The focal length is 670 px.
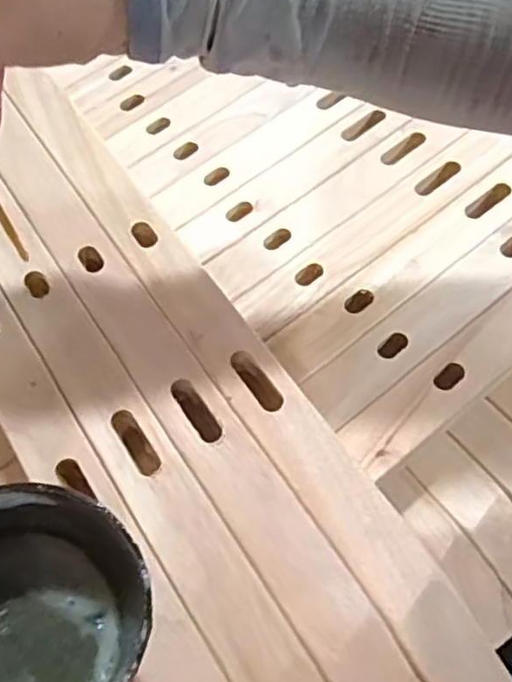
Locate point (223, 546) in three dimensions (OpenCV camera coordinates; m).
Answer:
(-0.015, 0.092, 0.299)

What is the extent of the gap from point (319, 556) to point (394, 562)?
0.032 m

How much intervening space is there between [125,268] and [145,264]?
0.038 ft

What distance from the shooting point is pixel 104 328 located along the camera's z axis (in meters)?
0.358

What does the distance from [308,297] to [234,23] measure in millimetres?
185

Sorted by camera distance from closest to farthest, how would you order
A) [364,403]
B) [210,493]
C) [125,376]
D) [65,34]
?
[65,34] < [210,493] < [125,376] < [364,403]

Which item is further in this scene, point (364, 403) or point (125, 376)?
point (364, 403)

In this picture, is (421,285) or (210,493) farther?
(421,285)

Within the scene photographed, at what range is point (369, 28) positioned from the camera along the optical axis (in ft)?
0.871

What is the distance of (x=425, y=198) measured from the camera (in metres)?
0.448

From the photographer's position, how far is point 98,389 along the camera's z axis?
338 millimetres

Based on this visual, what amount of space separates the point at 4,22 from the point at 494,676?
1.050 ft

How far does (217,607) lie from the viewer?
286mm

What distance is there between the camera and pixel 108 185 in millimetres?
406

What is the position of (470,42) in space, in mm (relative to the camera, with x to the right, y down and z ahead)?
(84, -118, 273)

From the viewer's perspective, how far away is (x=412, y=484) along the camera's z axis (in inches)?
15.57

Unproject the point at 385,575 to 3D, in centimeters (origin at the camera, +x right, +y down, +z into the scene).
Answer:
(5.5, 10.1, 29.3)

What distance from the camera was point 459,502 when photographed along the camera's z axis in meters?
0.389

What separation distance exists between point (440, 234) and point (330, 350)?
0.358 feet

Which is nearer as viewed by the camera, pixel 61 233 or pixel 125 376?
pixel 125 376

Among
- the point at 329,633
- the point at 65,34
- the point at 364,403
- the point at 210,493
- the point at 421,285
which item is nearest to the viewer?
the point at 65,34

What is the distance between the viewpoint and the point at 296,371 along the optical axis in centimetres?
38.7

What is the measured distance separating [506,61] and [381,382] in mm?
175
